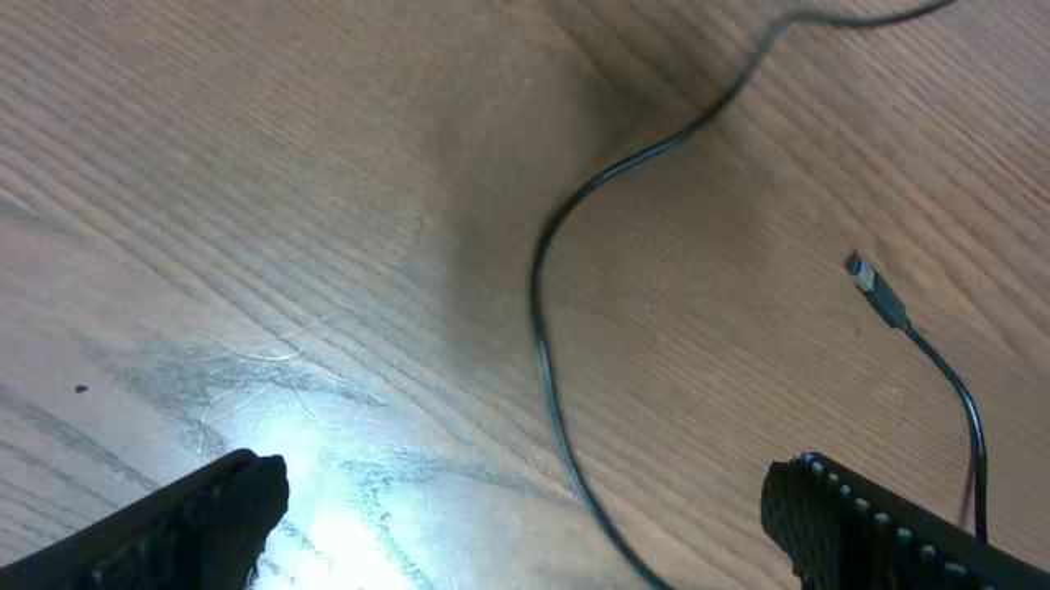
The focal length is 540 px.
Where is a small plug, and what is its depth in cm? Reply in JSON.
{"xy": [870, 281], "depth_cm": 27.7}
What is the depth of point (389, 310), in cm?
23.7
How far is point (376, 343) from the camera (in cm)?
23.7
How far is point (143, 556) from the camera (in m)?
0.07
